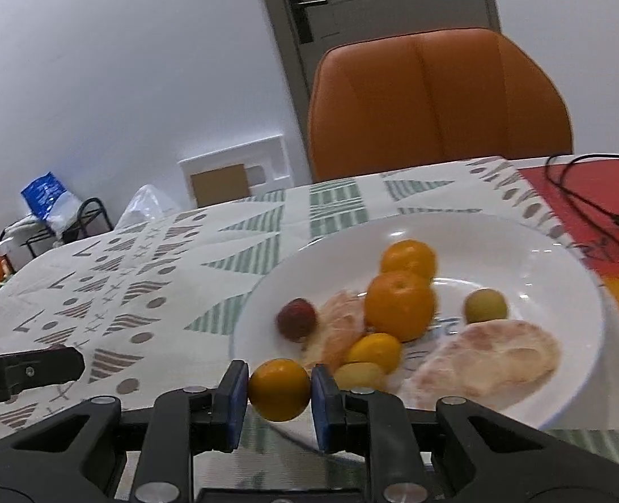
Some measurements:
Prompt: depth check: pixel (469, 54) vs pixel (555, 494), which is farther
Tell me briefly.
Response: That would be pixel (469, 54).

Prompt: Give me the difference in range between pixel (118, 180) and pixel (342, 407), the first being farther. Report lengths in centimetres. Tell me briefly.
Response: My estimate is 168.0 cm.

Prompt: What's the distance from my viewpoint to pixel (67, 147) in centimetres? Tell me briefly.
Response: Close to 170.1 cm.

